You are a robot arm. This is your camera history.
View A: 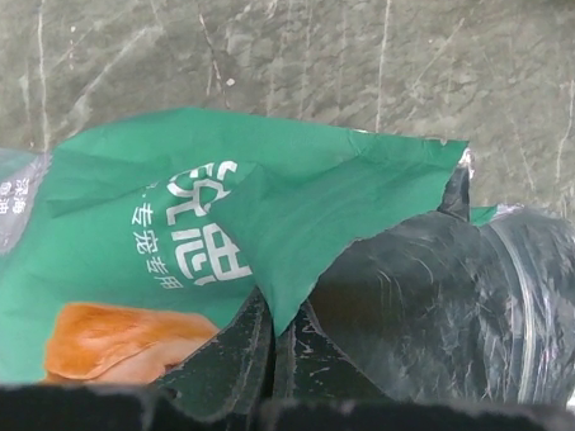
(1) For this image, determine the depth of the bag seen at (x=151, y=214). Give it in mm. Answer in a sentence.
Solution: It's about 158 millimetres away.
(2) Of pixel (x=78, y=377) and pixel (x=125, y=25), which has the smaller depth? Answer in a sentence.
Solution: That's pixel (x=78, y=377).
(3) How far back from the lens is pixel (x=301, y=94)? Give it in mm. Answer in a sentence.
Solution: I'd say 490 millimetres.
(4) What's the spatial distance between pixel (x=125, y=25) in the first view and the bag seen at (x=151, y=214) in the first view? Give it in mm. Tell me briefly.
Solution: Looks like 337 millimetres.
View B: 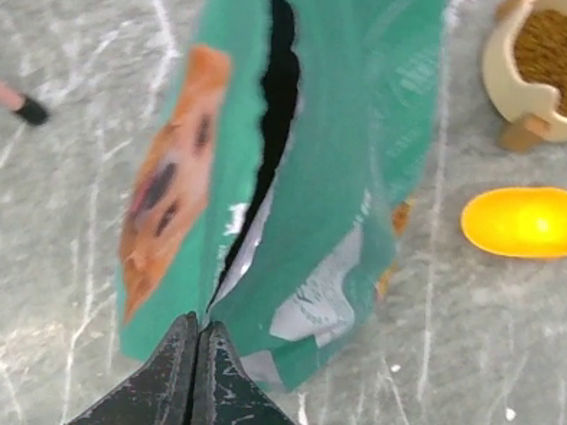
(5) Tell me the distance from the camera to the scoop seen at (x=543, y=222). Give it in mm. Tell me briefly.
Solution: Roughly 526 millimetres.
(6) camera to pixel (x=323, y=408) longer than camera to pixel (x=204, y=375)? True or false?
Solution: true
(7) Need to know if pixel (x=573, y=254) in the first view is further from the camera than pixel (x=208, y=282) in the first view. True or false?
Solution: true
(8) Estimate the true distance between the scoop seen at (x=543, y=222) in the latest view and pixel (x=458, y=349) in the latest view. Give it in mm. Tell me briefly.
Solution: 125 millimetres
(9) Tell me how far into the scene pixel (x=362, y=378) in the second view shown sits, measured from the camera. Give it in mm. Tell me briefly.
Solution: Approximately 507 millimetres.
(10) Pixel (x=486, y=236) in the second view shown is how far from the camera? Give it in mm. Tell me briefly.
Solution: Looks like 507 millimetres.
